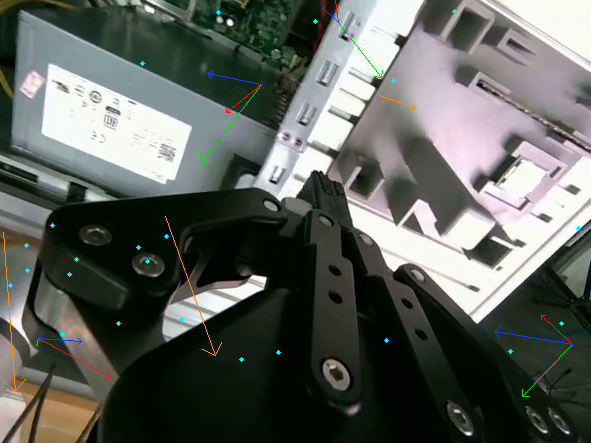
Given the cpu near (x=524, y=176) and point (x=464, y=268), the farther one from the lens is point (x=464, y=268).
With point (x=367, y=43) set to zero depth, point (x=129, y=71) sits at -5.1 inches.
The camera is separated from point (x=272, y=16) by 11.8 inches.
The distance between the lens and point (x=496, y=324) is 62.5 inches.
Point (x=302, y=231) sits 4.5 inches from the camera.
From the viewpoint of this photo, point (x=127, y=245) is 3.0 inches away.
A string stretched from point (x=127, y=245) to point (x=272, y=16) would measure 11.1 inches.
